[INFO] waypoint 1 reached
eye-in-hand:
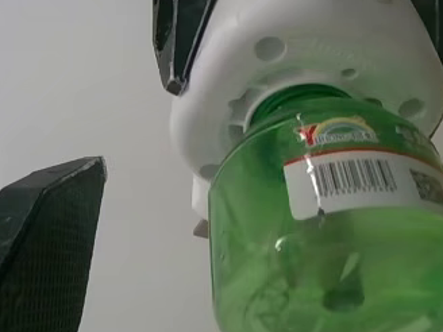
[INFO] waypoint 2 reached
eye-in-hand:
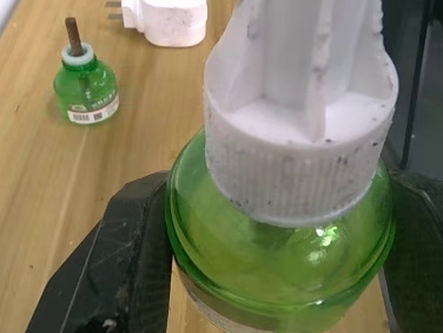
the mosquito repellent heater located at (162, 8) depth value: 14.9 inches
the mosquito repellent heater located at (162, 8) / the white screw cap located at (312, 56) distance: 13.7 inches
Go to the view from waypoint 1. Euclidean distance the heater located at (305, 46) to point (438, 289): 1.9 inches
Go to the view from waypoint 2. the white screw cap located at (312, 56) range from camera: 2.2 inches
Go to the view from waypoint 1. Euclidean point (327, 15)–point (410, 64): 0.8 inches
